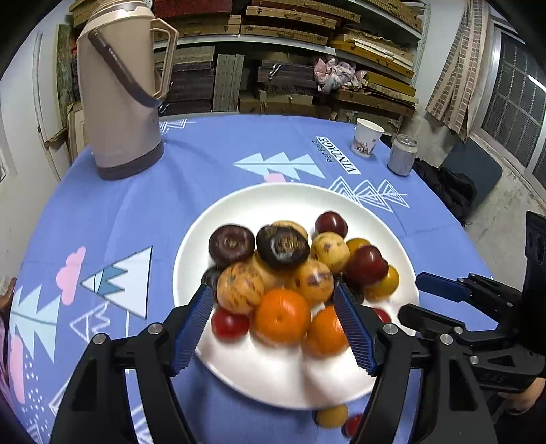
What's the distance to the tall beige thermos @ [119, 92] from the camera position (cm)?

20.4 centimeters

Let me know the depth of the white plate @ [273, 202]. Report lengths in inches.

10.8 inches

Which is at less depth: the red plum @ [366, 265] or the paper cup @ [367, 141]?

the red plum

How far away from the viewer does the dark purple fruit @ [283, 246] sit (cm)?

17.5 centimeters

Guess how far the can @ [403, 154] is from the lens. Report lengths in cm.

39.9 centimeters

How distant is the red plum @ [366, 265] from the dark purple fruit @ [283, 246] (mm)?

77 millimeters

